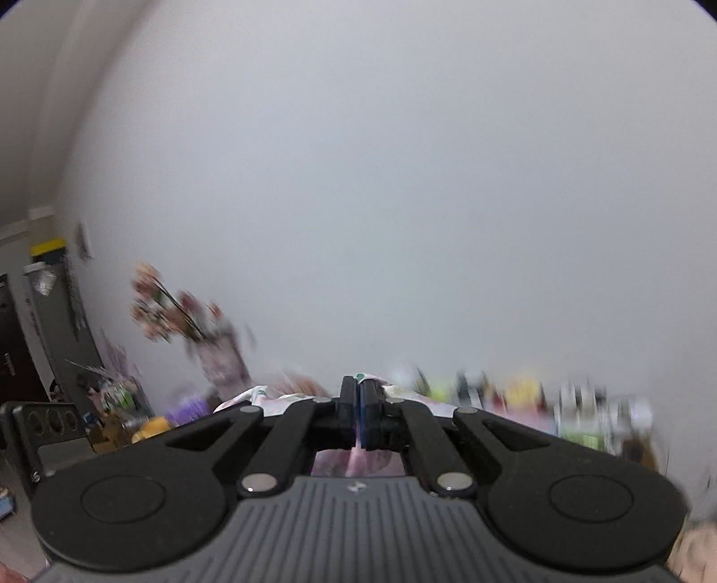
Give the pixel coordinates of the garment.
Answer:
(265, 399)

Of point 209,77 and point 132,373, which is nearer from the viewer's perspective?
point 209,77

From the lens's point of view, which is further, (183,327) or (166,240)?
(166,240)

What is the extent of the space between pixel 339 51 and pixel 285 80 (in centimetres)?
17.3

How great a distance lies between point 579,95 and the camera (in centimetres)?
41.1

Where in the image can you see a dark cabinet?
(54, 323)

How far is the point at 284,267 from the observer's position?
35.26 inches

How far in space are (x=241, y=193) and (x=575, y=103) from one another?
876 millimetres

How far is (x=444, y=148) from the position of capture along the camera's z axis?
0.582m

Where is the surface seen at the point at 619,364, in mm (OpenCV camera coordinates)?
(530, 123, 519)

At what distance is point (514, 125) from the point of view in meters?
0.498

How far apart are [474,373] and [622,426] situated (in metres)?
0.347

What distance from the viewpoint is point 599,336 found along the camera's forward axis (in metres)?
0.533

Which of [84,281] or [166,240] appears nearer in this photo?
[166,240]

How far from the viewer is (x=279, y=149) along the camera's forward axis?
77.6 cm

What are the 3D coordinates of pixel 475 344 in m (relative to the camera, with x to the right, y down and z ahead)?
(0.248, 0.086, 0.686)

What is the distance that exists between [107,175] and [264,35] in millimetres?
1426

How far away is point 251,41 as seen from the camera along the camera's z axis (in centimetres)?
70.0

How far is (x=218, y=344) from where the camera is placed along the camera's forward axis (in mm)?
1065
